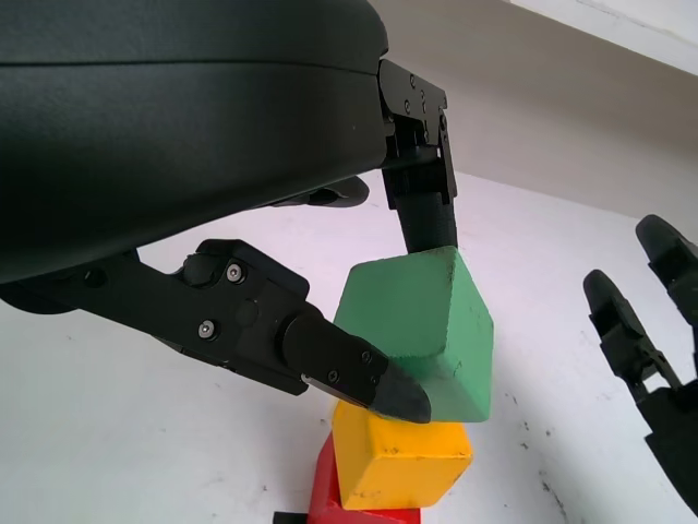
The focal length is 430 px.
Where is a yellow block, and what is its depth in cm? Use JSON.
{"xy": [396, 464], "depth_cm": 16.7}
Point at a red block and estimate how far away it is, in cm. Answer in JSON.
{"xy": [325, 507], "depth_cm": 18.8}
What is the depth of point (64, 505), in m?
0.20
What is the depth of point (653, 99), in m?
0.58
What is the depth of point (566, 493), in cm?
28.3
